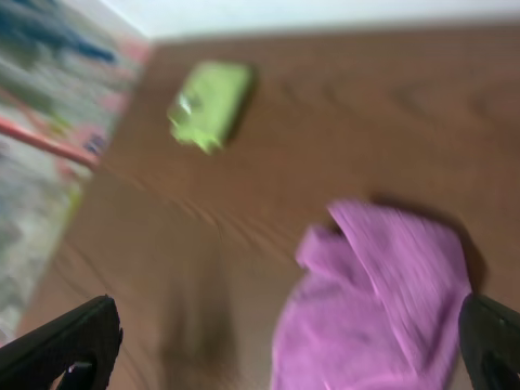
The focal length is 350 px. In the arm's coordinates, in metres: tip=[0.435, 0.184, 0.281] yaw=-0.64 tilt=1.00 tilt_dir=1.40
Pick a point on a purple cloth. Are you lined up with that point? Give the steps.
Purple cloth: at (367, 330)
Spot straight below the gripper: (470, 342)
Error right in the image ≈ -0.095 m
Error up in the image ≈ 0.012 m
Image right, in the arm's axes = (cos(yaw), sin(yaw)) = (cos(-0.64), sin(-0.64)) = (0.802, -0.597)
Image up, in the arm's axes = (-sin(yaw), cos(yaw)) = (0.597, 0.802)
Move = error right × image right + error up × image up = -0.095 × (0.802, -0.597) + 0.012 × (0.597, 0.802) = (-0.069, 0.066) m
Target = tip + move = (0.435, 0.184) + (-0.069, 0.066) = (0.366, 0.250) m
Length of the move = √((-0.069)² + 0.066²) = 0.095 m
Lined up (within 0.02 m)? 0.095 ≥ 0.02, so no
